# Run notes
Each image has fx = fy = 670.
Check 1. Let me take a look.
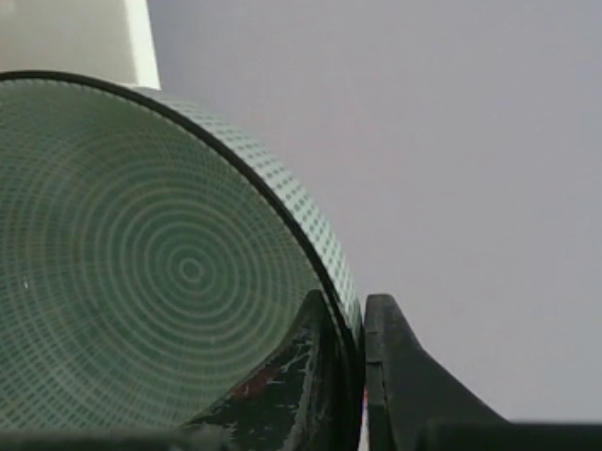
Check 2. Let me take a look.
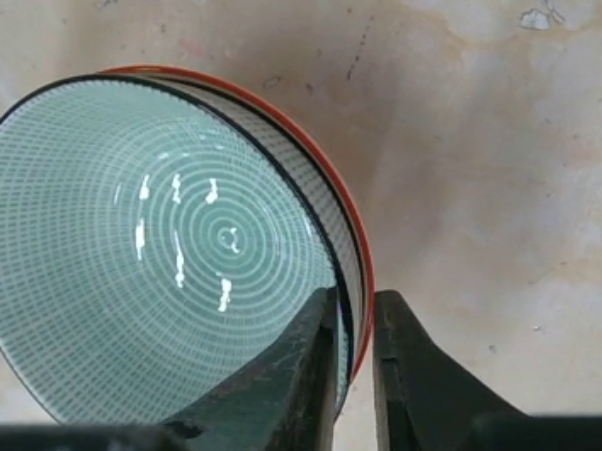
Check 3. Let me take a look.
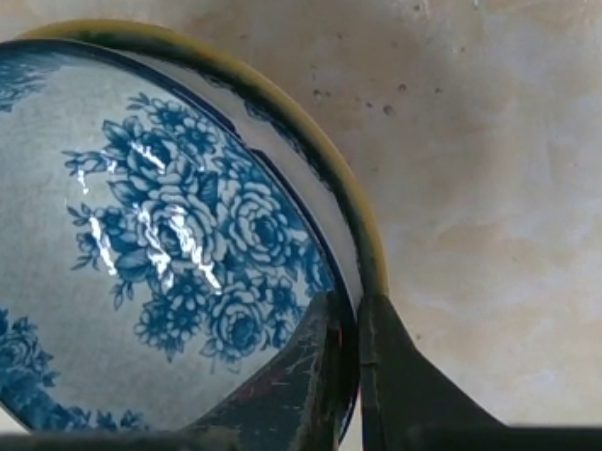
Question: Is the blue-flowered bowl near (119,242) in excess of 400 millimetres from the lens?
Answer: no

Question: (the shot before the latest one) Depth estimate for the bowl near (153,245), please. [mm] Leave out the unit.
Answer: 205

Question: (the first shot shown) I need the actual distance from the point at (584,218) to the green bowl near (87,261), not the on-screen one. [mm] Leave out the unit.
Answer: 426

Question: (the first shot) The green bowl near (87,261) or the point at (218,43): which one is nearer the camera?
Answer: green bowl near (87,261)

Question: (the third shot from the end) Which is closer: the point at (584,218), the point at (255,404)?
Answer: point at (255,404)

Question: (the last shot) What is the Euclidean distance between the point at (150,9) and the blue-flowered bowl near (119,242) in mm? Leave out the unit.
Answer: 69

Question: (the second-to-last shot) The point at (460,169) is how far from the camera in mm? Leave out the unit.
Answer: 210

